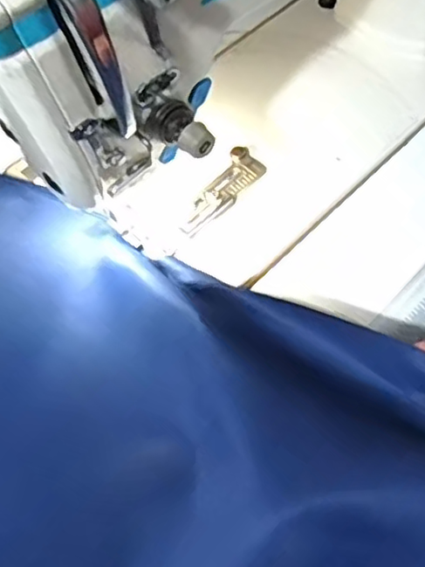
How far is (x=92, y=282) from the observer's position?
427 mm

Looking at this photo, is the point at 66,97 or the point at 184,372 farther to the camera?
the point at 184,372

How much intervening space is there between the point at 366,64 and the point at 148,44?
26.8 cm

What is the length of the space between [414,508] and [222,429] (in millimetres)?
117

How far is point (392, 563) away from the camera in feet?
1.135

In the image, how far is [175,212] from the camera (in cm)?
44.2

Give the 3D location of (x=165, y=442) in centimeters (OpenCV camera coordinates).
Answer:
(-2.4, 8.8, 35.9)

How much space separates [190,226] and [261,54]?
180 millimetres

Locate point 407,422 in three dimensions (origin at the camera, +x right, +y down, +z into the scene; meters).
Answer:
(0.112, 0.079, 0.336)

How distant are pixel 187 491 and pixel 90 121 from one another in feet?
0.655

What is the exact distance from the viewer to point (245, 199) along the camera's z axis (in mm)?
440

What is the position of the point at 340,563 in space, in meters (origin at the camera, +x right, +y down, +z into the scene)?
(0.077, 0.164, 0.360)

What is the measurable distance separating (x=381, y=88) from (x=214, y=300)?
234 millimetres

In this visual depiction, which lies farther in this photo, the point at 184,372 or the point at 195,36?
the point at 184,372

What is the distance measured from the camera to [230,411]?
1.149 feet

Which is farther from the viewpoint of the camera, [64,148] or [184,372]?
[184,372]

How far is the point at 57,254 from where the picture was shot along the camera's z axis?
448mm

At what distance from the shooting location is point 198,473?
344 mm

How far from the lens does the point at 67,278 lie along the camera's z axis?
0.438 m

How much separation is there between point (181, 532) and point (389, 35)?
1.344 ft

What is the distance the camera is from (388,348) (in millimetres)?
345
